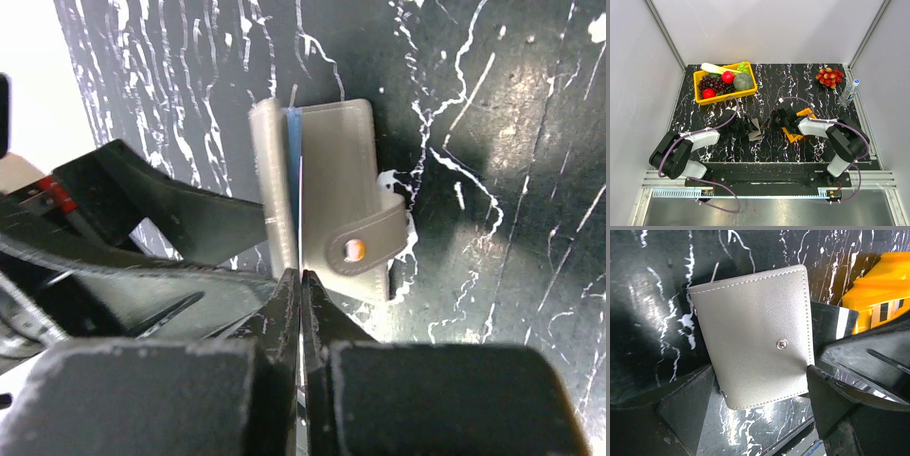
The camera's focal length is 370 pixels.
the depth at point (269, 301)? -> 109 mm
How far into the scene is point (536, 66), counting from the camera? -> 113 mm
Depth to the strap at (363, 245), please. -> 141 mm
Is point (173, 293) more distant from the camera than 300 mm? Return a boolean. -> false
Any idea how far the strap at (363, 245) is from point (15, 291)? -> 129 mm
How far does the camera sit from point (325, 139)? -> 163 mm
Which one's further back, point (15, 291) or point (42, 193)? -> point (42, 193)
